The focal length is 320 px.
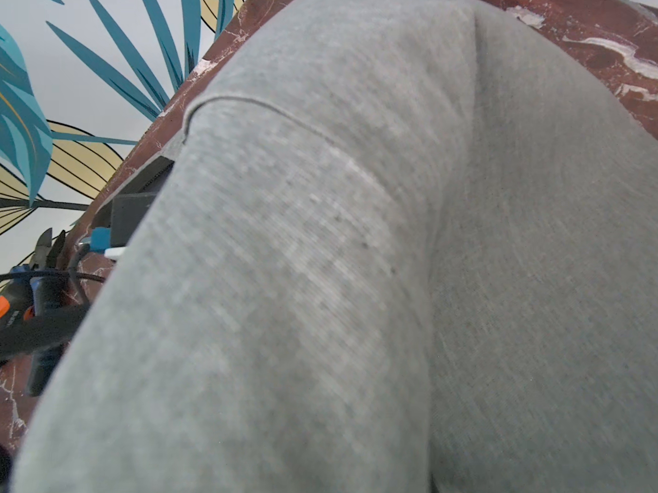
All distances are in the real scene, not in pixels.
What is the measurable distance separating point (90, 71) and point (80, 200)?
151 millimetres

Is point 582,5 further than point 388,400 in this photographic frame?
Yes

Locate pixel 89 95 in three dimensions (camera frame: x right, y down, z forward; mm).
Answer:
(-267, -161, 394)

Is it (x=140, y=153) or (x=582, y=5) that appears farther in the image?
(x=140, y=153)

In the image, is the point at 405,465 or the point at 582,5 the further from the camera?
the point at 582,5

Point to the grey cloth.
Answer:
[415,244]

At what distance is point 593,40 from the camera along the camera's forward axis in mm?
208

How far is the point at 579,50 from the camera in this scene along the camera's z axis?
21.0cm

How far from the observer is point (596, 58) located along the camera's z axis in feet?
0.671

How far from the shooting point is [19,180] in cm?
39.7

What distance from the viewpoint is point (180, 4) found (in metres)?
0.400

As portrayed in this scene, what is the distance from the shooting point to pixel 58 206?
43.7cm

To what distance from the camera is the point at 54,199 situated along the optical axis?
0.430 meters

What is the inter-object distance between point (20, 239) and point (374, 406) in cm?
51.3

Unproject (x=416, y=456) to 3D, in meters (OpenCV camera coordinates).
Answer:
(0.020, 0.044, 0.073)

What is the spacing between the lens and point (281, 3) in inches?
13.77

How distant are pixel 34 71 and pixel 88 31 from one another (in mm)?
64

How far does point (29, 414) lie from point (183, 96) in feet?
1.049
